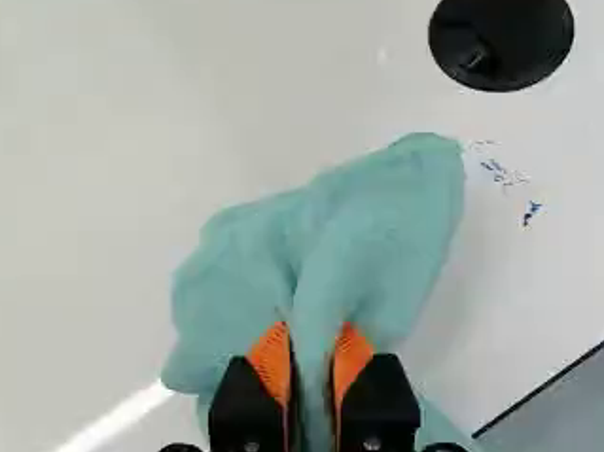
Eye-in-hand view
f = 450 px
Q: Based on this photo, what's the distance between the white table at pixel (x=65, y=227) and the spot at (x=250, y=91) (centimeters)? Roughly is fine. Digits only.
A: 16
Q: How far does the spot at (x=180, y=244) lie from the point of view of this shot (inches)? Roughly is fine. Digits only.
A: 12
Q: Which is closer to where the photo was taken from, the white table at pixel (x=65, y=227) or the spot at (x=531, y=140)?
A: spot at (x=531, y=140)
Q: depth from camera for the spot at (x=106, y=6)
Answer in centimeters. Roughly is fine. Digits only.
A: 37
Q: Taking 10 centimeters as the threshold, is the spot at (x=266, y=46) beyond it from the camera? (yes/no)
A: yes
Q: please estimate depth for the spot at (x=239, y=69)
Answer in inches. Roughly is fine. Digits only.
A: 13
